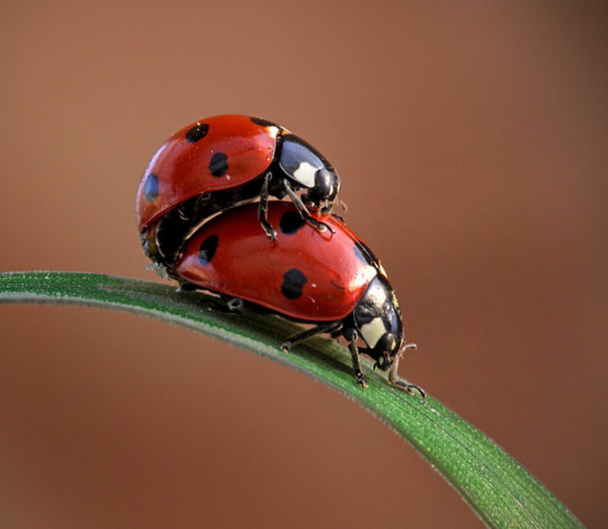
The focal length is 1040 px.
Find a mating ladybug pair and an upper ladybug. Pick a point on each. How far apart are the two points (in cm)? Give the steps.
Mating ladybug pair: pixel (266, 235), depth: about 3.0 cm
Upper ladybug: pixel (226, 180), depth: about 3.1 cm
Difference in the image plane: about 0.2 cm
Depth difference = 3.1 - 3.0 = 0.1 cm
Straight-line distance = sqrt(difference in the image plane^2 + depth difference^2) = sqrt(0.2^2 + 0.1^2) = 0.2 cm
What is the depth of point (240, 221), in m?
0.031
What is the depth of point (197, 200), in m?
0.031
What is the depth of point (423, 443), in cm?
2.5
